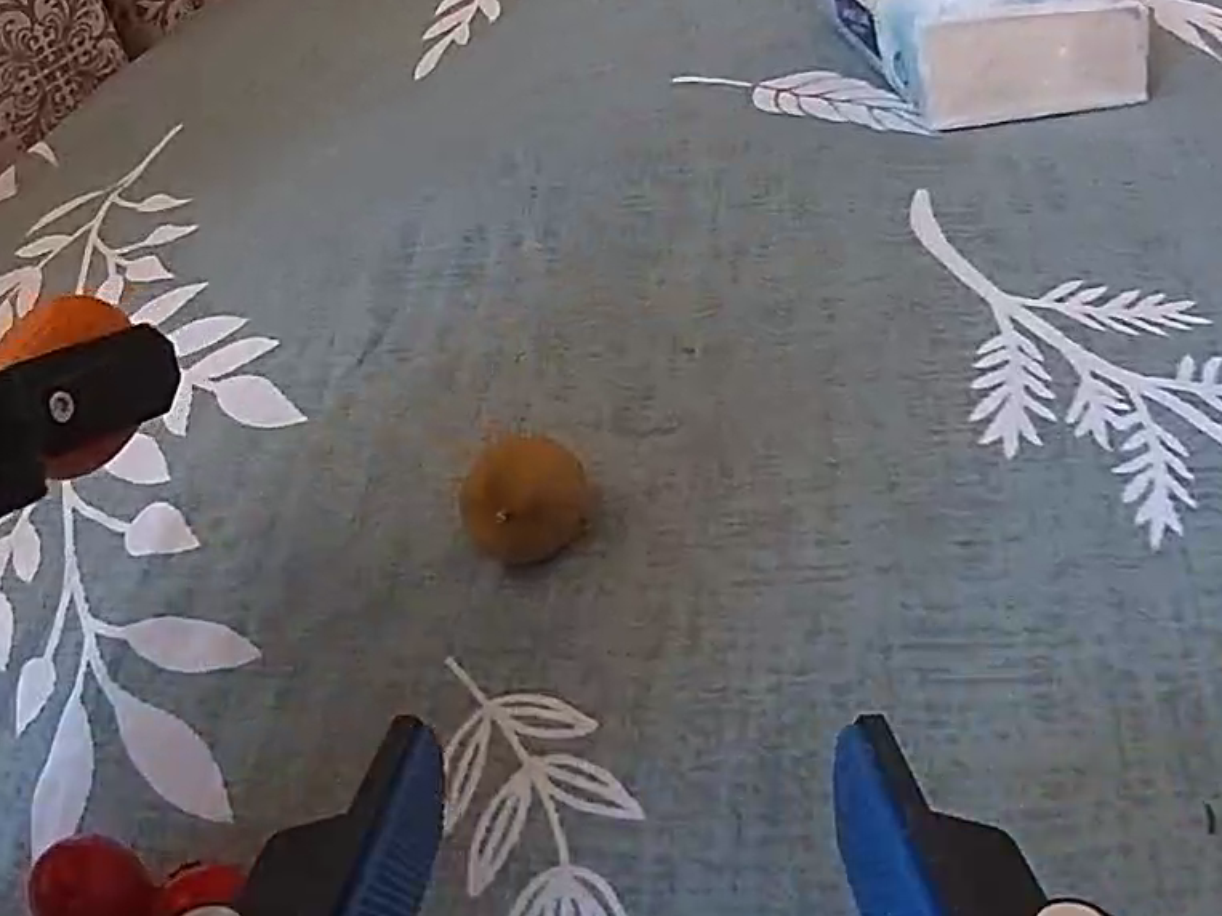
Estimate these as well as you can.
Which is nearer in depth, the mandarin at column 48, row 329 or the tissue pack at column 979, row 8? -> mandarin
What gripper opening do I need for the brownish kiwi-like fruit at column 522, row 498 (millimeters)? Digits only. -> 29
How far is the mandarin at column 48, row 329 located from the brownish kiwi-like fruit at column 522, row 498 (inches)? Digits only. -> 4.2
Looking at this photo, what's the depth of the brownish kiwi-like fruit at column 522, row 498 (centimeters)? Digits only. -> 20.5
